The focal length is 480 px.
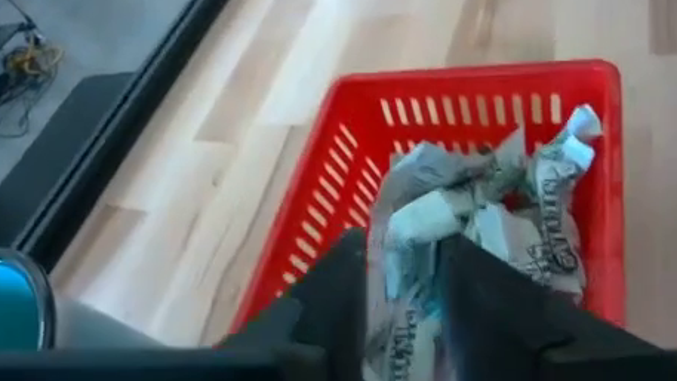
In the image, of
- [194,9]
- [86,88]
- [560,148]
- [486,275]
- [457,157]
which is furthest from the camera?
[86,88]

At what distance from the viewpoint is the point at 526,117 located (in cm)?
18.7

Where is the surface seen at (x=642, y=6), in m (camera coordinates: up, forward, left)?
(0.097, 0.240, -0.160)

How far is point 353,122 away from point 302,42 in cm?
14.8

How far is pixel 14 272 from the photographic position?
15.8 centimetres

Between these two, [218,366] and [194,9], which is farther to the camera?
[194,9]

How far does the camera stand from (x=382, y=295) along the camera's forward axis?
19.1 cm

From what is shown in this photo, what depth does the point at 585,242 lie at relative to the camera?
0.159 m

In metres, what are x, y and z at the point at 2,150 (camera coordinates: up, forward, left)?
(0.186, 2.247, 1.545)

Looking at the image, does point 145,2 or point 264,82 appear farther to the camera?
point 145,2

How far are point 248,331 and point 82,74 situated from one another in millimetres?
2705

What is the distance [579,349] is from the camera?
57mm

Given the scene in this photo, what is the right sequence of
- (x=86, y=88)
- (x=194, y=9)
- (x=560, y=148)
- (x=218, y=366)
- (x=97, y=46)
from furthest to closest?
(x=97, y=46)
(x=86, y=88)
(x=194, y=9)
(x=560, y=148)
(x=218, y=366)

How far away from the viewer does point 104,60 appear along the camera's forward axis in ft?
7.859

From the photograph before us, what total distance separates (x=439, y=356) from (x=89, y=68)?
263.8 cm

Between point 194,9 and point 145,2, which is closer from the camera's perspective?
point 194,9

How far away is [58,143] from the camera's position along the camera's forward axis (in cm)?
209.1

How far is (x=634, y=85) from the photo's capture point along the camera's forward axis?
216 mm

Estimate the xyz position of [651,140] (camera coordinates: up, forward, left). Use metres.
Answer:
(0.022, 0.199, -0.135)

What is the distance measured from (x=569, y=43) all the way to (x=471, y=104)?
96 millimetres

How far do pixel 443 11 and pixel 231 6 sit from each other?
195 millimetres

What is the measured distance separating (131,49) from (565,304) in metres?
2.609

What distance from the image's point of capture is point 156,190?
305 mm
